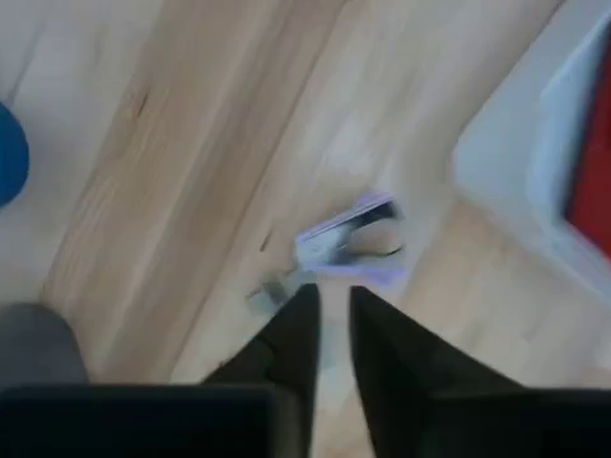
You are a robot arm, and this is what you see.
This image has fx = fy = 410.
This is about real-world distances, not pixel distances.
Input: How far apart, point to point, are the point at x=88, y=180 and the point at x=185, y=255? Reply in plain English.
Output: It comes to 2.3 inches.
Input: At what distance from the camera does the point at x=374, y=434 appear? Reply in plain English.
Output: I'd estimate 3.3 inches.
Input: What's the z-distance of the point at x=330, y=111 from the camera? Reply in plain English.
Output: 8.3 inches from the camera.
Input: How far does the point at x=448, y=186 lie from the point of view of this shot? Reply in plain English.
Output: It's about 8.8 inches away.
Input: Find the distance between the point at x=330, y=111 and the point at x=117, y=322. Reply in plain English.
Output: My estimate is 6.1 inches.
